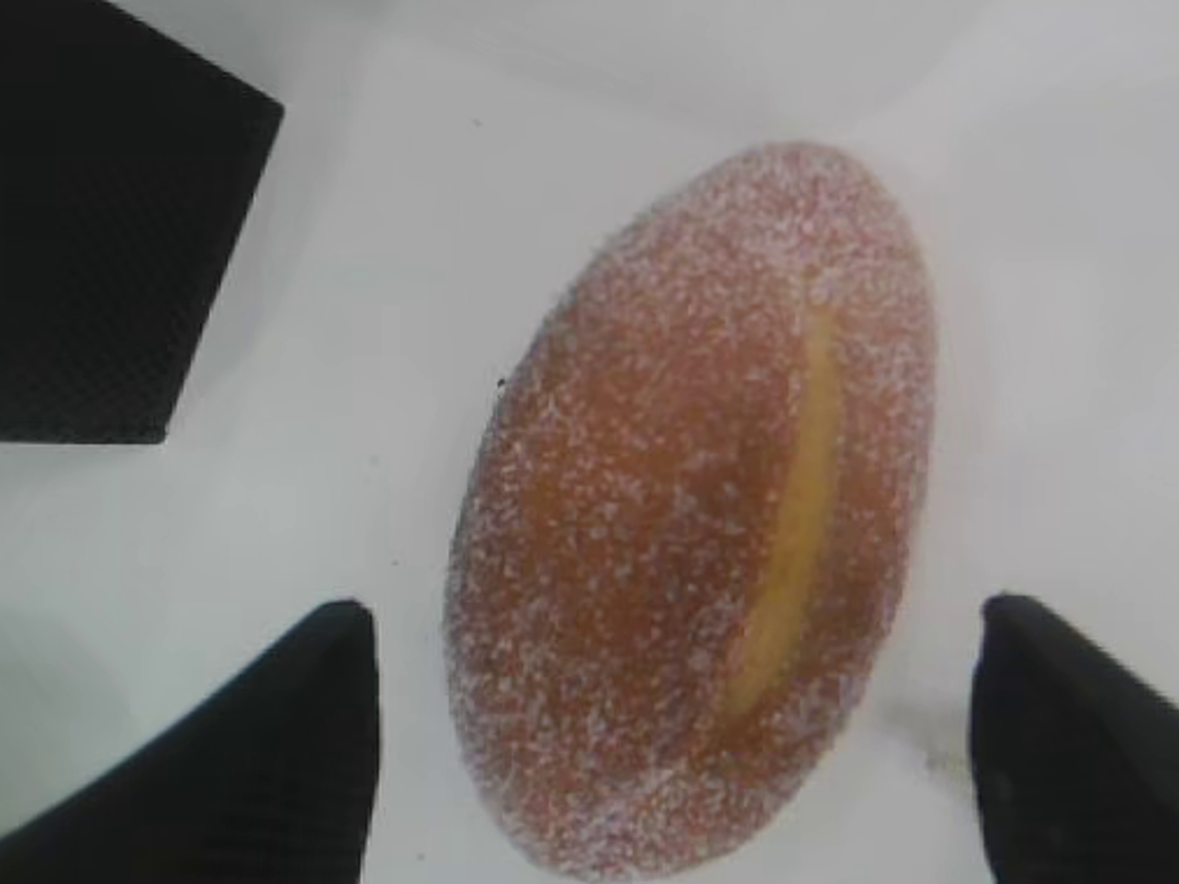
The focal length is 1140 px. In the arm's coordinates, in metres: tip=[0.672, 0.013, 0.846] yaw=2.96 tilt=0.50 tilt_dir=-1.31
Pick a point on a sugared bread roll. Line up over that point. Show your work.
Sugared bread roll: pixel (680, 554)
Where the gripper would land: (710, 648)
Gap right in the image ≈ -0.003 m
Gap up in the image ≈ 0.012 m
Image right, in the arm's axes = (cos(yaw), sin(yaw)) = (cos(2.96), sin(2.96)) = (-0.984, 0.181)
Image up, in the arm's axes = (-sin(yaw), cos(yaw)) = (-0.181, -0.984)
Move = gap right * image right + gap up * image up = -0.003 * (-0.984, 0.181) + 0.012 * (-0.181, -0.984) = (0.001, -0.012) m
Goal = tip + move = (0.672, 0.013) + (0.001, -0.012) = (0.673, 0.001) m
Length of the move = sqrt(0.001^2 + (-0.012)^2) = 0.012 m
Lined up before moving (within 0.02 m)? 0.012 < 0.02, so yes
